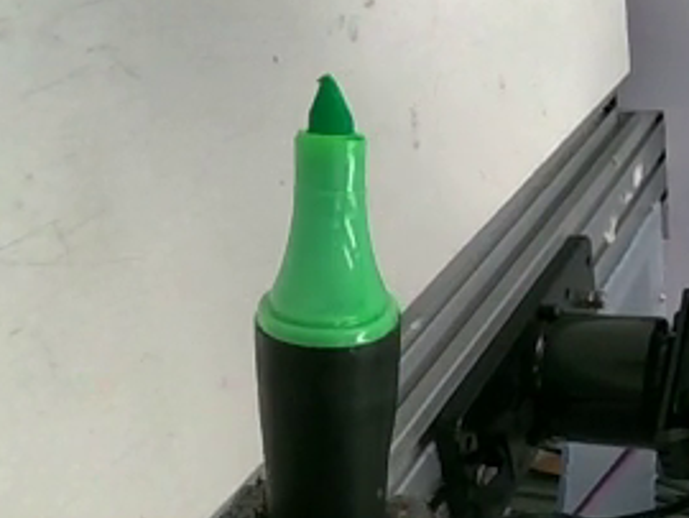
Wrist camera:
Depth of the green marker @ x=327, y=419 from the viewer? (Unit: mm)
about 109 mm
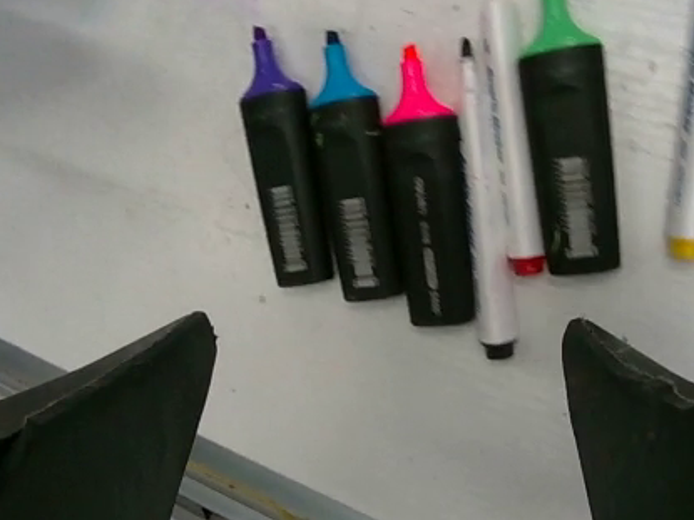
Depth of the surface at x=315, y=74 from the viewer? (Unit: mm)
about 255 mm
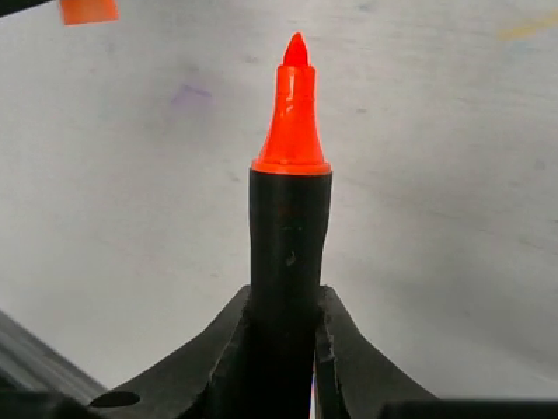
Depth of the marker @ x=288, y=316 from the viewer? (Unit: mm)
about 111 mm
